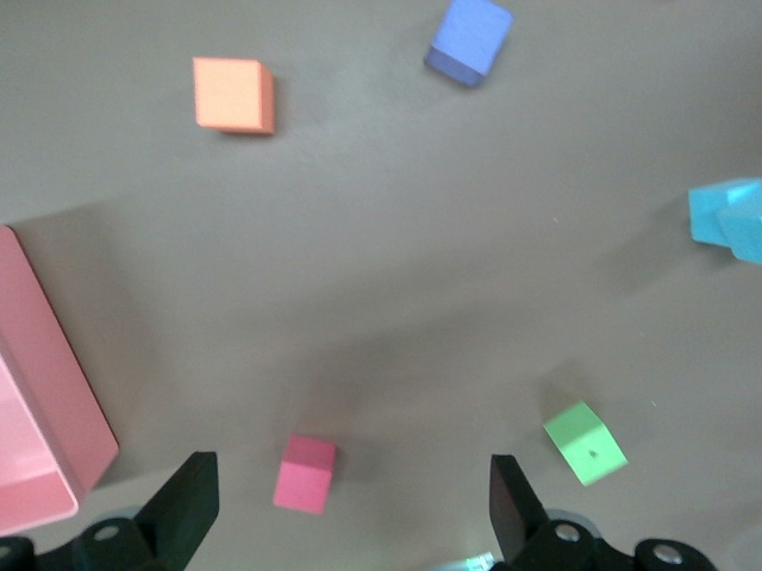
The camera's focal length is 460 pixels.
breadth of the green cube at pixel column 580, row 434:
0.061 m
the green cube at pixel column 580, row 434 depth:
0.544 m
